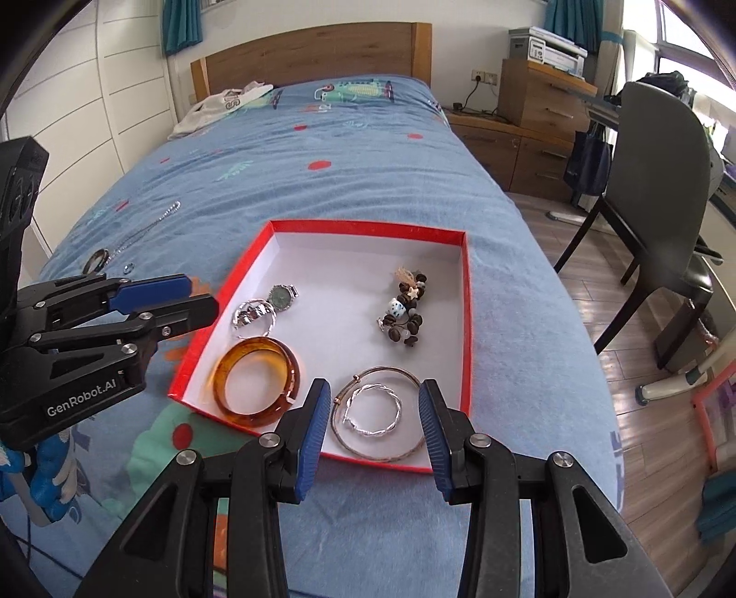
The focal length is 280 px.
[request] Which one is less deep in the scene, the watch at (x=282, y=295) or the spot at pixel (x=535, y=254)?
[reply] the watch at (x=282, y=295)
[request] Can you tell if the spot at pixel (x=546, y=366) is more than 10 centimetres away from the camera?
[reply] yep
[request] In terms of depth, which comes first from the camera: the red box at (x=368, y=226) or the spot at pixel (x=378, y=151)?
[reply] the red box at (x=368, y=226)
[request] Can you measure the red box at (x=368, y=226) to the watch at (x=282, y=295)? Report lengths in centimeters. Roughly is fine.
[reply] 10 centimetres
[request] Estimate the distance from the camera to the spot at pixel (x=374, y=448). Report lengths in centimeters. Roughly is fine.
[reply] 17 centimetres
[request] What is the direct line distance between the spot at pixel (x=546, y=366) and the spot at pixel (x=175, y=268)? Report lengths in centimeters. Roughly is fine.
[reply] 41 centimetres
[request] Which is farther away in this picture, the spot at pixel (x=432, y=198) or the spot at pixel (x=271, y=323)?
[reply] the spot at pixel (x=432, y=198)
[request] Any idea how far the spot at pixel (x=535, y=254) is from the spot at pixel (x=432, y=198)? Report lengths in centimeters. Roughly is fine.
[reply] 16 centimetres
